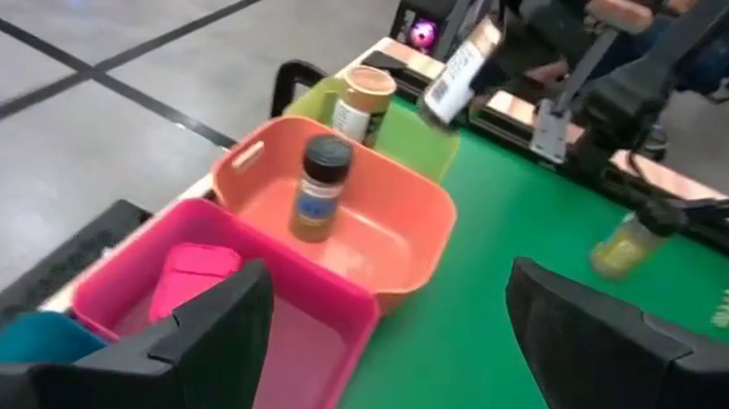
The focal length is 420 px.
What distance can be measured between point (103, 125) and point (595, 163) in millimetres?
1728

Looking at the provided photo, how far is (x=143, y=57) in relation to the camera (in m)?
1.990

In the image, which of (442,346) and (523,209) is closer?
(442,346)

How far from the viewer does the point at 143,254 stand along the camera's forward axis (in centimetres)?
31.4

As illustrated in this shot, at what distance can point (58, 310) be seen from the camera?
0.285 metres

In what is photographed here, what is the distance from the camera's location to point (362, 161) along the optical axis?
434 mm

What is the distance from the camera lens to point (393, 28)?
2147 mm

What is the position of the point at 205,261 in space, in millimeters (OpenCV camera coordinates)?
(-112, 40, 287)

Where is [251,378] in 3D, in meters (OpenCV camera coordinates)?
(-0.024, 0.037, 0.086)

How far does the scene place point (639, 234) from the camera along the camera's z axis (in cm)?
46.3

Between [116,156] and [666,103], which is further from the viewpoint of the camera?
[116,156]

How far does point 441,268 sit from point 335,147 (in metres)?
0.183

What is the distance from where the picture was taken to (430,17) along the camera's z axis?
6.616 ft

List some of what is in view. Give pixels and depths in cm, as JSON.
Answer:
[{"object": "pink bin", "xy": [320, 346], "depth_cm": 35.4}, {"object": "orange bin", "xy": [384, 251], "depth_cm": 44.4}, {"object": "dark-lidded jar", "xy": [320, 184], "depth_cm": 36.8}, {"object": "pink box", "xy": [198, 275], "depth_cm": 27.8}]

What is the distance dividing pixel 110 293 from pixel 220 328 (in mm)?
275

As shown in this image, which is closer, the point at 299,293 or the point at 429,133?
the point at 299,293

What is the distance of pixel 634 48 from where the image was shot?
1671 millimetres

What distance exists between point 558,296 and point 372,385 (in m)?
0.298
